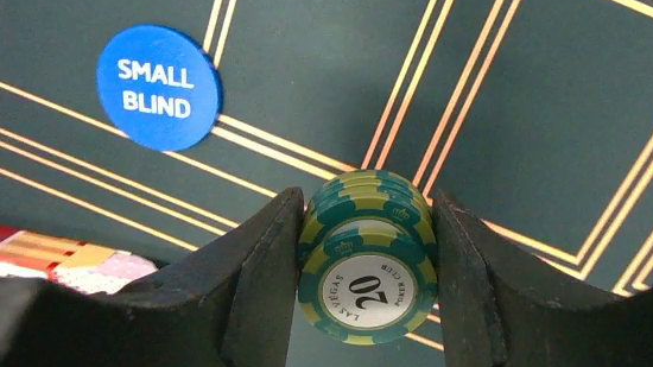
Prompt: how wide the green chip seen at (368, 284) is?
1) 37 millimetres 2) 24 millimetres
Response: 1) 37 millimetres

Prompt: how wide the round blue button disc is?
1) 49 millimetres 2) 23 millimetres
Response: 1) 49 millimetres

Prompt: Which lies at a shorter distance from the camera: the round blue button disc or the green chip seen at (368, 284)?
1) the green chip 2) the round blue button disc
Response: 1) the green chip

